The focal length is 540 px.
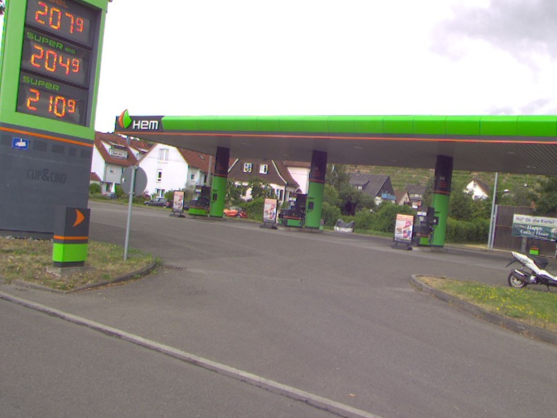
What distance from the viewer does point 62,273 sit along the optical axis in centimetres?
935

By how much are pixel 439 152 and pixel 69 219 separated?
19.0m

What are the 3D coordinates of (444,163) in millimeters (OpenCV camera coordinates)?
(8153, -2148, 25632)

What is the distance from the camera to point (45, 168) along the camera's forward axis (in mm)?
12180

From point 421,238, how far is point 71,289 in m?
18.0

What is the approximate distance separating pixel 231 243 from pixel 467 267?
7.73 meters

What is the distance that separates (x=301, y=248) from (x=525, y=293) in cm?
886

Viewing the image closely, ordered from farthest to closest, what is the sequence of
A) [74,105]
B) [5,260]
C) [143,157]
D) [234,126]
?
[143,157], [234,126], [74,105], [5,260]

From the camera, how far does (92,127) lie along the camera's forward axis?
12926 mm

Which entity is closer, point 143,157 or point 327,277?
point 327,277

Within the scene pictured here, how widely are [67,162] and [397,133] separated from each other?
46.4 feet

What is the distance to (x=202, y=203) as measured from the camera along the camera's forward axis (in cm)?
3371

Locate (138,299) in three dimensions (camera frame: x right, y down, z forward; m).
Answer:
(-2.13, 1.35, 8.47)

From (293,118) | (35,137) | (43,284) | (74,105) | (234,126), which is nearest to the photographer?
(43,284)

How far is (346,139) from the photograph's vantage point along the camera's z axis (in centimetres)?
2418

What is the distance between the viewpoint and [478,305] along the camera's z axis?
947cm

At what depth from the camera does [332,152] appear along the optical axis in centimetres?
2973

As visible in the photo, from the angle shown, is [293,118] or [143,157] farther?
[143,157]

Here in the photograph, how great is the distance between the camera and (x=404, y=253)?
20950 mm

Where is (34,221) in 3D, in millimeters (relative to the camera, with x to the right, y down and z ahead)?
(-5172, 267, 12103)

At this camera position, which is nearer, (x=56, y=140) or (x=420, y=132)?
(x=56, y=140)

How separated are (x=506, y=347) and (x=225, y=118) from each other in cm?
2315

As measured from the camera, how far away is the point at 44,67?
40.4ft
